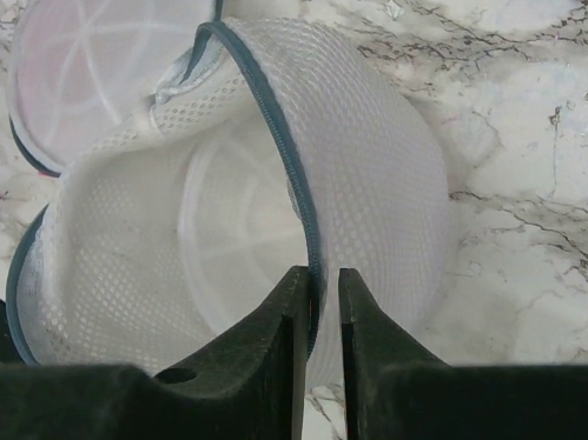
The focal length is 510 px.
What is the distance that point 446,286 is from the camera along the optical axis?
260 mm

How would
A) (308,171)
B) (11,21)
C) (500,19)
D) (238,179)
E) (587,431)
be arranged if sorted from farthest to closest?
(11,21), (238,179), (500,19), (308,171), (587,431)

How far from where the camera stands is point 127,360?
0.24m

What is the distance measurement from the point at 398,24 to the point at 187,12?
0.11m

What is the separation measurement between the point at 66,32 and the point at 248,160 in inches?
5.08

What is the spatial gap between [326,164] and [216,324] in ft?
0.48

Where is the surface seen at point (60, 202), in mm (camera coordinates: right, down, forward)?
(-98, -7, 227)

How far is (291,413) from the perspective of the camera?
0.10 m

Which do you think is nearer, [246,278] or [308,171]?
[308,171]

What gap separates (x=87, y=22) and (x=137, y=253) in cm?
13.6

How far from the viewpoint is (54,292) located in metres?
0.23

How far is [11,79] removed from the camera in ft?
1.09

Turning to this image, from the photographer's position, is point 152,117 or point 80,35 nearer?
point 152,117

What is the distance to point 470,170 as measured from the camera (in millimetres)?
250

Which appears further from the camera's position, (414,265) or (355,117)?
(414,265)

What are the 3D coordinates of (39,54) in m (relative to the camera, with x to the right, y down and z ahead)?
(-0.149, -0.098, 0.315)

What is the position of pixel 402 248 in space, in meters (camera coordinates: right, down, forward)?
(0.040, 0.011, 0.185)

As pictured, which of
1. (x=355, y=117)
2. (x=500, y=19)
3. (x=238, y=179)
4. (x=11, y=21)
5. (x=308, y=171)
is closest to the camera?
(x=308, y=171)

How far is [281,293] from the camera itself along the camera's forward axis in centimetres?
12.0

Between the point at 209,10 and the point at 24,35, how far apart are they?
140 mm

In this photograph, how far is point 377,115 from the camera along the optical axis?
0.18 m

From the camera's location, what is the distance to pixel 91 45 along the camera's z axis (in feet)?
0.93
